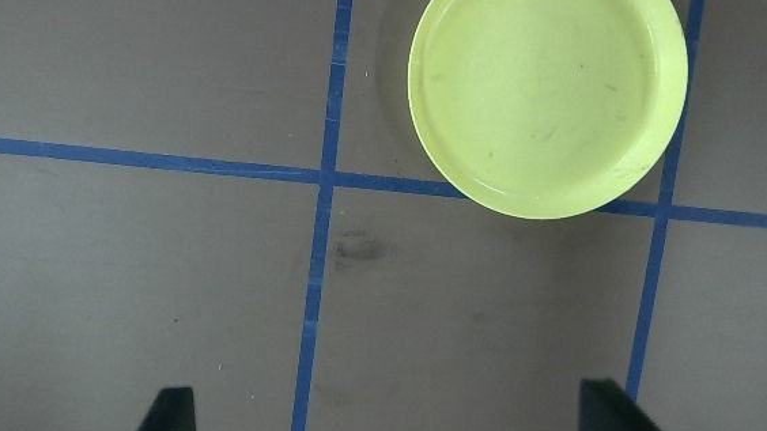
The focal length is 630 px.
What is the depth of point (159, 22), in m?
0.41
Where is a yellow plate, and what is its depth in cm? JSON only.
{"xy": [547, 71], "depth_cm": 41.9}
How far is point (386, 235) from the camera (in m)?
0.43
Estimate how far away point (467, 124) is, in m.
0.42
